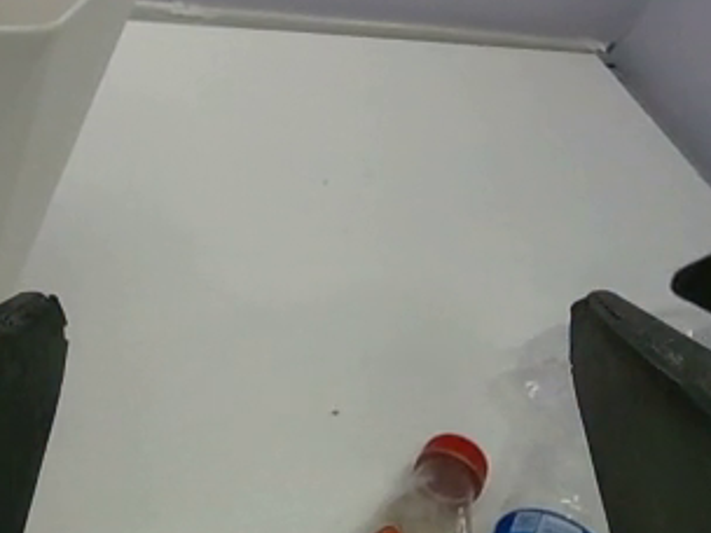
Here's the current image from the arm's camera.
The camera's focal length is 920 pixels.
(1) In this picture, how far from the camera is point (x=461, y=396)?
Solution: 0.604 m
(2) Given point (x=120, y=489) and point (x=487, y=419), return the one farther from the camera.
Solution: point (x=487, y=419)
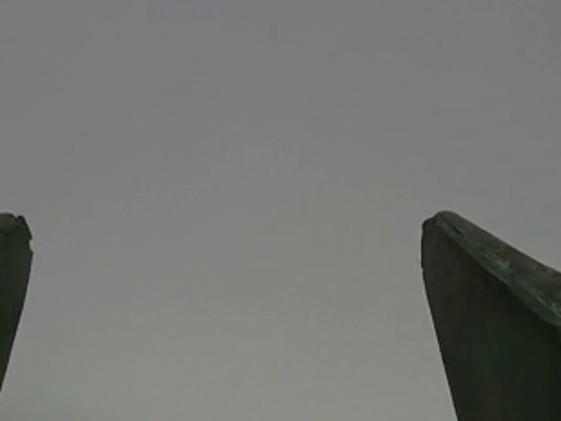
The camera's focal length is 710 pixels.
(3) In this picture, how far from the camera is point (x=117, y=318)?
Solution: 0.609 m
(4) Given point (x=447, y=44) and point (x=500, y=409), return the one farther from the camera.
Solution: point (x=447, y=44)
